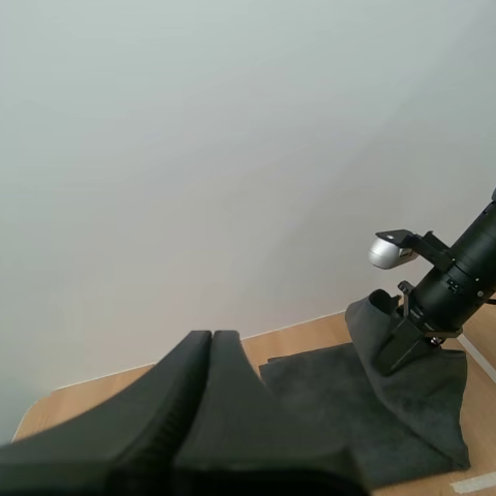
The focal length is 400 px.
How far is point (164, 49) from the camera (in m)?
0.431
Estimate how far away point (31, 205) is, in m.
0.499
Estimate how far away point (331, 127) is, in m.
0.504
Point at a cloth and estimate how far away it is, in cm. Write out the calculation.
Position in the image: (399, 419)
Edge pixels: (339, 345), (466, 467)
Size in pixels = √((466 - 339)² + (467 - 345)²) = 176 px
Actual size ≈ 21.1 cm
Depth = focal length × actual size / size in pixels = 400 × 21.1 / 176 = 48.0 cm
